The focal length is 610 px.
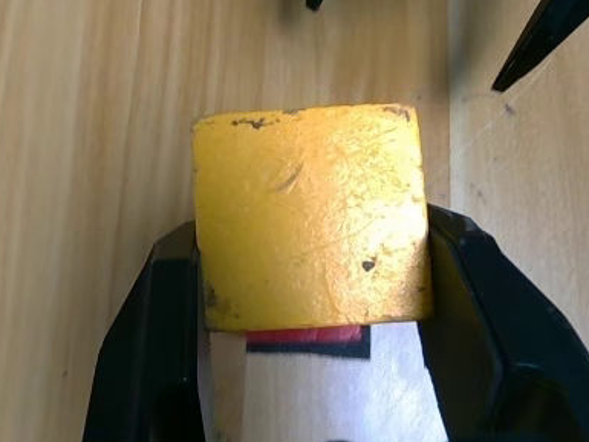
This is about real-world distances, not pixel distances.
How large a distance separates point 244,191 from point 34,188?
16.9cm

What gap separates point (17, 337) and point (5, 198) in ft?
0.196

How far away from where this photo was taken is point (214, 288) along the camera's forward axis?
0.114 metres

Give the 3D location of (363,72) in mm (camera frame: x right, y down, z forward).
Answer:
(30, -66, 272)

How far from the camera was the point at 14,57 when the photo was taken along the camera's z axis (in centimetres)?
26.0

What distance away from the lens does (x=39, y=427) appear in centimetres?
22.8

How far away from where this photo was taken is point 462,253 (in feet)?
0.355

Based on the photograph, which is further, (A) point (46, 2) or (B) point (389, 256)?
(A) point (46, 2)

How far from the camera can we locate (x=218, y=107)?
0.870 feet

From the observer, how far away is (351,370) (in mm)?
243

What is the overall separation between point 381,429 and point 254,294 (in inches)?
5.80

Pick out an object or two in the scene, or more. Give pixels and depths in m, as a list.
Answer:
- yellow block (311,219): 0.115 m

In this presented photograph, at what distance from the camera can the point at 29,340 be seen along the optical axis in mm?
235

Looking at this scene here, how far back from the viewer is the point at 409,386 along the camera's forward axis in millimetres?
243

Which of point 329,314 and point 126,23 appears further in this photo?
point 126,23

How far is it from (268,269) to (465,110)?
0.595 ft

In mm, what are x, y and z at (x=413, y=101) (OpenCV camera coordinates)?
(51, -52, 269)

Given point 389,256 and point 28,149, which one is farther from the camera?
point 28,149
